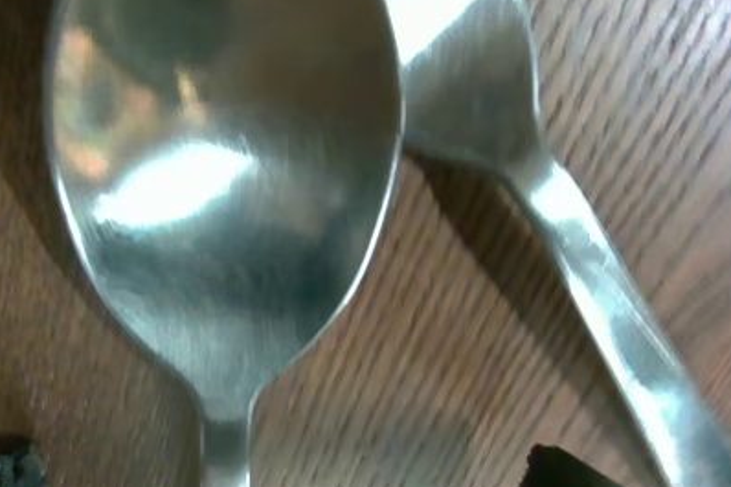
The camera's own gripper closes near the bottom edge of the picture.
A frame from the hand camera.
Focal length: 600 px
The distance from the fingertips to the spoon at [224, 96] is 5.8cm.
